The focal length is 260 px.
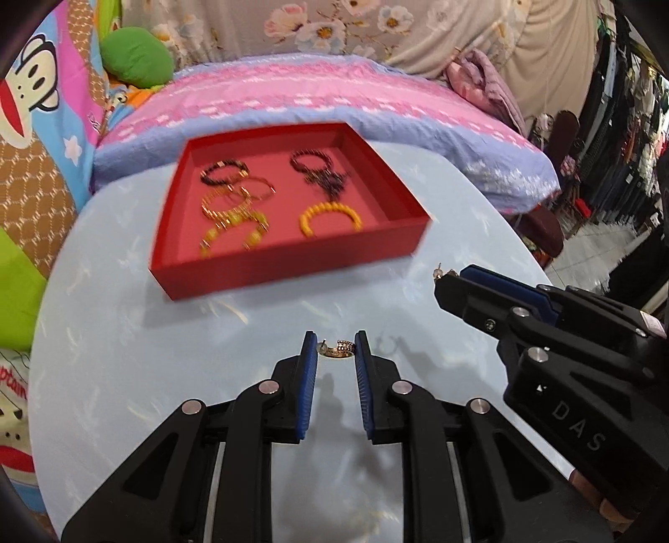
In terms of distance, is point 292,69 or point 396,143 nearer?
point 396,143

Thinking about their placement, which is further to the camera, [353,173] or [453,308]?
[353,173]

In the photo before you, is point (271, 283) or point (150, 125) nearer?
point (271, 283)

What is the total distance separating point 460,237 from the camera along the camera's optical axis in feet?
0.94

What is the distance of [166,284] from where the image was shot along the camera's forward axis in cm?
17.6

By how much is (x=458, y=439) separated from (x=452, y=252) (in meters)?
0.24

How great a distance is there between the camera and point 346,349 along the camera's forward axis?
11.9 cm

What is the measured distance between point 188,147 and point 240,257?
0.792 feet

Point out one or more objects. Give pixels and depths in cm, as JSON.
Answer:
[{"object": "red tray", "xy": [289, 259], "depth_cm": 20.2}]

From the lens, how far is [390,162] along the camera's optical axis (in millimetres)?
375

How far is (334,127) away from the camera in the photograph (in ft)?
1.16

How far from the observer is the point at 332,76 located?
0.67m

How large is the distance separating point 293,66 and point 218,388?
40.47 inches

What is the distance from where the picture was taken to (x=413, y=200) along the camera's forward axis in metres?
0.24

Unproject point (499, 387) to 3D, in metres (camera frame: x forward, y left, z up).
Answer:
(0.179, -0.147, -0.104)

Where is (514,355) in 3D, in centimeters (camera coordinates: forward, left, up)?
(6.5, -5.8, -2.7)

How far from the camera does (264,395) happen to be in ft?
0.24

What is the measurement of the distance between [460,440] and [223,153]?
0.41 metres
